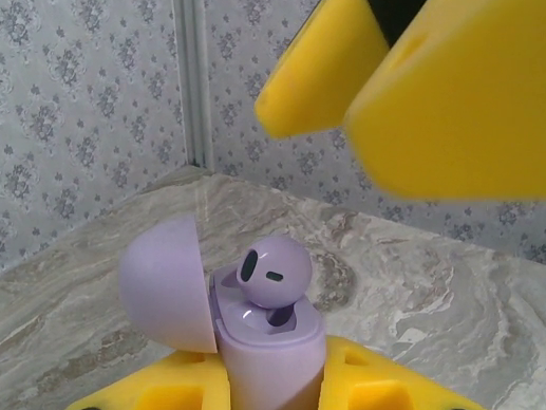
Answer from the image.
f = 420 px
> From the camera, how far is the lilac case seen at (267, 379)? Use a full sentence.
The camera is separated from the lilac case seen at (267, 379) by 0.071 m.
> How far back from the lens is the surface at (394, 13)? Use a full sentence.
Measured from the camera, the surface at (394, 13) is 0.155 m away.
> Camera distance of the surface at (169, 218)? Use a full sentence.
The z-distance from the camera to the surface at (169, 218) is 0.671 m.
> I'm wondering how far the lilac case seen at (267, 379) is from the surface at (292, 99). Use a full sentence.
Measured in 3D, the distance from the surface at (292, 99) to the lilac case seen at (267, 379) is 0.107 m.
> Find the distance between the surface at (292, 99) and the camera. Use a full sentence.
From where the picture was taken, the surface at (292, 99) is about 0.153 m away.
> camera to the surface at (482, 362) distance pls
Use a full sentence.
The surface at (482, 362) appears at a camera distance of 0.439 m.
